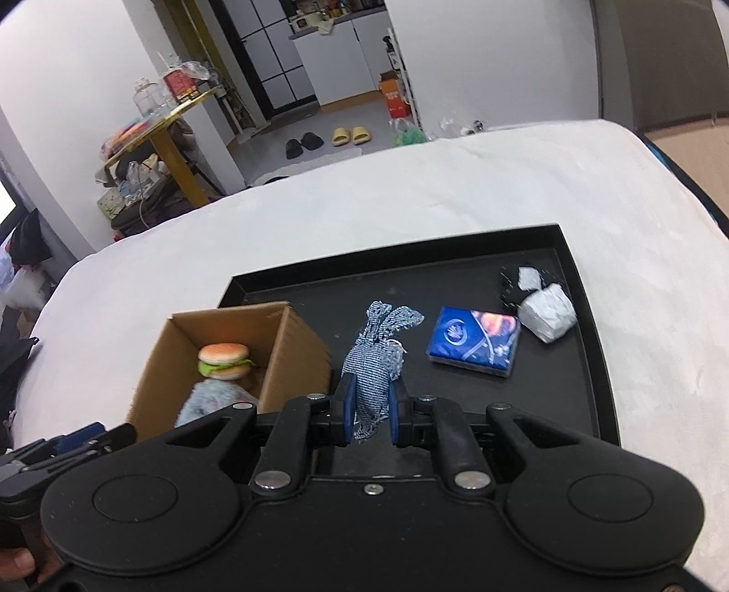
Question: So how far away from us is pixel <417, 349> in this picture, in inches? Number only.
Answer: 12.4

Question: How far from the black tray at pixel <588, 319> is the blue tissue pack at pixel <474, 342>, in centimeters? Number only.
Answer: 10.5

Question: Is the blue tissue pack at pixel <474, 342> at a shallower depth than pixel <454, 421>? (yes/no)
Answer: no

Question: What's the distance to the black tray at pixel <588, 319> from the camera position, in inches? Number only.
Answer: 9.8

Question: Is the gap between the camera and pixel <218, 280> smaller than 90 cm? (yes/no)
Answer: yes

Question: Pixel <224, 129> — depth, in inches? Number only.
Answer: 102.6

